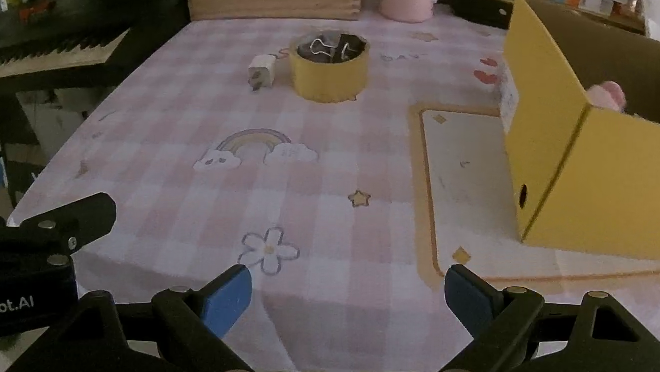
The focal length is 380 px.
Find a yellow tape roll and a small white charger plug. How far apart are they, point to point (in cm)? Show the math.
Yellow tape roll: at (331, 69), depth ≈ 34.7 cm
Small white charger plug: at (260, 71), depth ≈ 37.5 cm
Offset in the image plane ≈ 7.6 cm
Depth offset = 37.5 − 34.7 = 2.8 cm
Straight-line distance = √(offset in the image plane² + depth offset²) = √(7.6² + 2.8²) = 8.1 cm
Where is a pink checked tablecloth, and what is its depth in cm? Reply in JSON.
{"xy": [340, 158], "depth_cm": 31.0}
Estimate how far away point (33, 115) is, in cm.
103.7
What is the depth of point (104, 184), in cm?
28.5
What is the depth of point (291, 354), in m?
0.197
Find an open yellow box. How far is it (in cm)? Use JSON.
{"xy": [624, 158], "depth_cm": 17.5}
